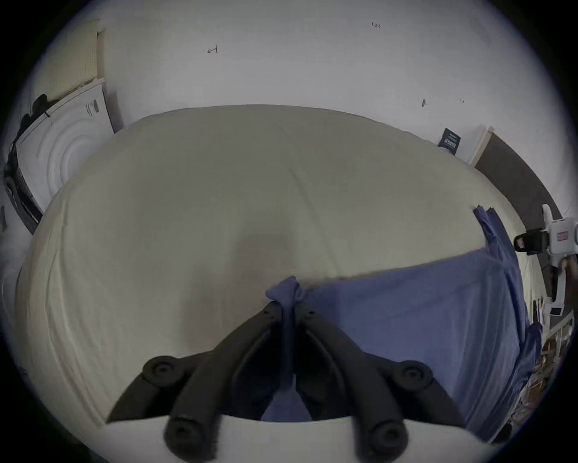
the point at [175, 307] z-depth ... 112 mm
the point at [167, 152] depth estimate ... 279 mm
the point at [154, 175] observed depth ... 223 mm
distance camera to the point at [262, 113] ... 466 mm
